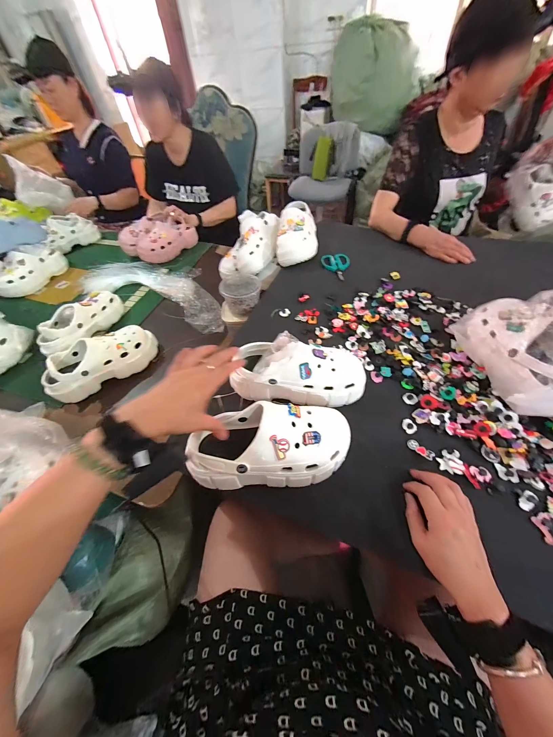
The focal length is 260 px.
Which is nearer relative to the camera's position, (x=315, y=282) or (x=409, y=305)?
(x=409, y=305)

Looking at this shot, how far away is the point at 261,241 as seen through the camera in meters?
0.825

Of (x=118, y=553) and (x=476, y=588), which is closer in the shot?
(x=476, y=588)

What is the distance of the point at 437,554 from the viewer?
1.089 ft

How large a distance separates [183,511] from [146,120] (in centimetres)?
143.2

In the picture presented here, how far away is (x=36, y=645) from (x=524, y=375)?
82.8 cm

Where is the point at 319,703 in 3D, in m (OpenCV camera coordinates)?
(0.047, 0.370, 0.288)

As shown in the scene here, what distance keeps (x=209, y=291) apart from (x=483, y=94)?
974 millimetres

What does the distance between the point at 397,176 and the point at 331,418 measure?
911 mm

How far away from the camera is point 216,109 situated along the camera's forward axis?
1295mm

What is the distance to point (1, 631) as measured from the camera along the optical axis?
20.9cm

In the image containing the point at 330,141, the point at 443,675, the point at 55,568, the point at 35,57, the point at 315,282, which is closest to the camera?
the point at 55,568

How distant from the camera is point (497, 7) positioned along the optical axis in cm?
61.4

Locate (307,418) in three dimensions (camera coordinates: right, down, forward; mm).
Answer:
(48, 76, 397)

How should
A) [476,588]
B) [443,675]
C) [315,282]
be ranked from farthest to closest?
[315,282] > [443,675] > [476,588]

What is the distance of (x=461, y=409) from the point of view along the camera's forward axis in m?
0.468

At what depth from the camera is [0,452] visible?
0.428 metres

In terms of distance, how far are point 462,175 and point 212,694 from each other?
55.81 inches

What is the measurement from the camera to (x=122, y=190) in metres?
1.434

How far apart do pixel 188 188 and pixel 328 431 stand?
1.372 meters

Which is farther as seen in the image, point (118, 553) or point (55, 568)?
point (118, 553)

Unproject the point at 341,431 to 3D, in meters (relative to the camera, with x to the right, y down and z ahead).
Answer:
(0.101, 0.098, 0.405)

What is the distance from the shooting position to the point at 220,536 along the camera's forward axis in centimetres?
53.0
